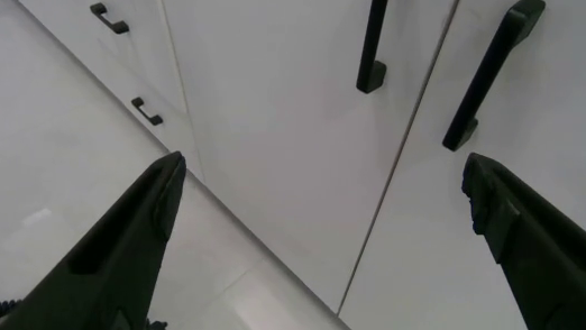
how far pixel column 318, row 138 from pixel column 365, row 198
Report lengths in centimeters. 7.7
Looking at this photo, what's the depth of pixel column 305, row 134, in centimeters? 39.3
With pixel column 318, row 138 as zero, what's the depth of pixel column 7, row 1, in centimeters? 105.2
